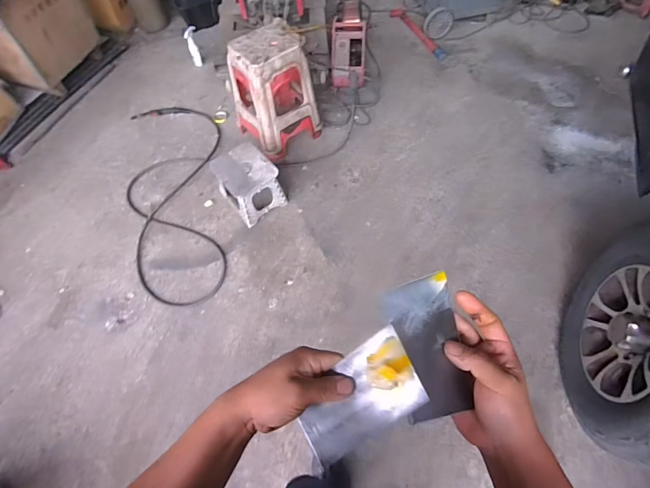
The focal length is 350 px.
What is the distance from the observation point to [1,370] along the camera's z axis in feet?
4.626

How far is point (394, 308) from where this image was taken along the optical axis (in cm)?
35.3

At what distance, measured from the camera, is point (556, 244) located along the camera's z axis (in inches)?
61.57

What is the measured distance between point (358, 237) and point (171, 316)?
2.991 feet

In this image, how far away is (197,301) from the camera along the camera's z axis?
1559 mm

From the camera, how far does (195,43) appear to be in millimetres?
2441

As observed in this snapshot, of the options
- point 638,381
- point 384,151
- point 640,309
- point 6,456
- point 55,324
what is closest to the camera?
point 638,381

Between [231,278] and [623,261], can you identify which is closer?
[623,261]

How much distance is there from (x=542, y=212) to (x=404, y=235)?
63.7 cm

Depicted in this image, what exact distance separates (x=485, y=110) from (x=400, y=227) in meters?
1.086

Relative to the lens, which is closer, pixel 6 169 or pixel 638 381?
pixel 638 381

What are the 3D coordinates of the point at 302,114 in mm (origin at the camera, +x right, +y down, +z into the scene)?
(-122, -704, 1899)

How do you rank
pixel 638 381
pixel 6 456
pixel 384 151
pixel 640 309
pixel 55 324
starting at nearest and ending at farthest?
pixel 638 381 < pixel 640 309 < pixel 6 456 < pixel 55 324 < pixel 384 151

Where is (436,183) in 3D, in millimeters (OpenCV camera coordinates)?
(581, -317, 1825)

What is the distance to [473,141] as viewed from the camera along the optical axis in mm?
2012

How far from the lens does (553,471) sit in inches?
12.04

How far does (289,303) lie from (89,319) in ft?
2.863

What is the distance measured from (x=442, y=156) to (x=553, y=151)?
650mm

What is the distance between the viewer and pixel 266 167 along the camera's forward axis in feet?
5.291

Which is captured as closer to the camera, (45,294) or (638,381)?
(638,381)

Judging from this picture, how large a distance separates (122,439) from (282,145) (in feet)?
4.948

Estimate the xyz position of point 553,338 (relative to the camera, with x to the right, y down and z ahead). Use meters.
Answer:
(0.925, 0.383, 1.417)

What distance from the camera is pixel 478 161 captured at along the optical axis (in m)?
1.918
